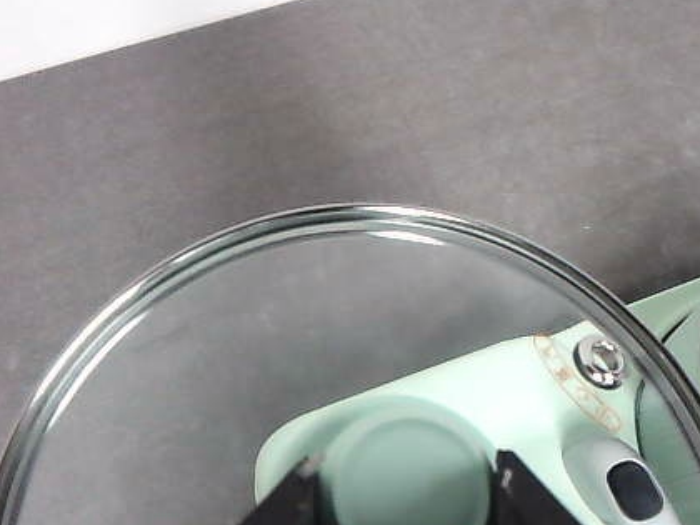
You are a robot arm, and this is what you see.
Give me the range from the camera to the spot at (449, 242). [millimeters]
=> 190 mm, roughly.
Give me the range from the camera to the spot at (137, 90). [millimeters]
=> 534 mm, roughly.
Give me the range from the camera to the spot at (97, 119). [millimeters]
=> 524 mm, roughly.
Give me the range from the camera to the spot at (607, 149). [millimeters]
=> 508 mm, roughly.
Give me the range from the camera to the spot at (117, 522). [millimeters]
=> 408 mm, roughly.
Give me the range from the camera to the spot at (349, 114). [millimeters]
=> 524 mm, roughly.
